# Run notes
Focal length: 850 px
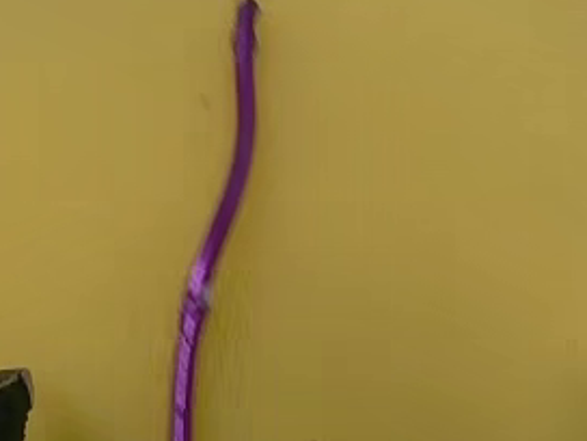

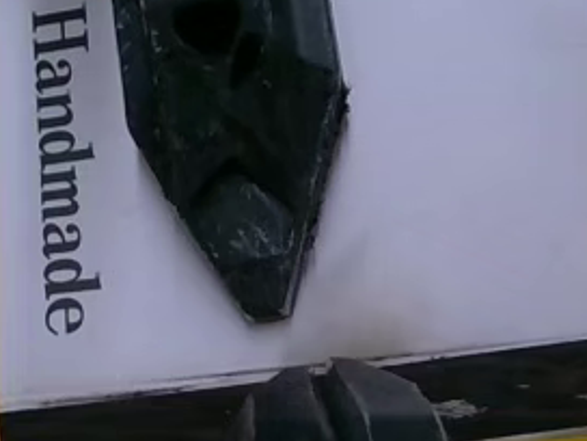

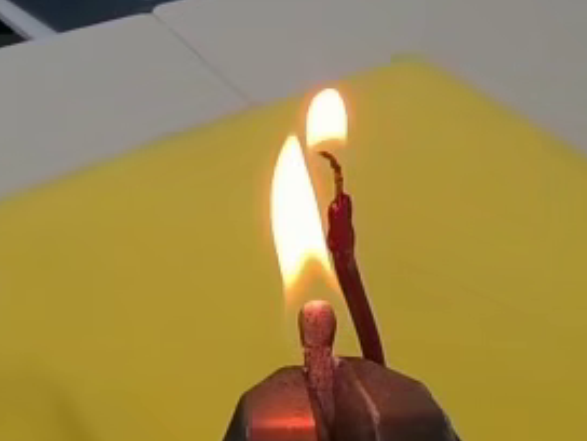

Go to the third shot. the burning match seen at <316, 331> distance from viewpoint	10.0 cm
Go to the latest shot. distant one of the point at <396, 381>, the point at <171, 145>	the point at <171, 145>
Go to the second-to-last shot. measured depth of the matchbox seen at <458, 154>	10.8 cm
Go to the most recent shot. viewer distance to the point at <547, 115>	50.6 cm
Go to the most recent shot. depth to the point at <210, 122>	48.4 cm
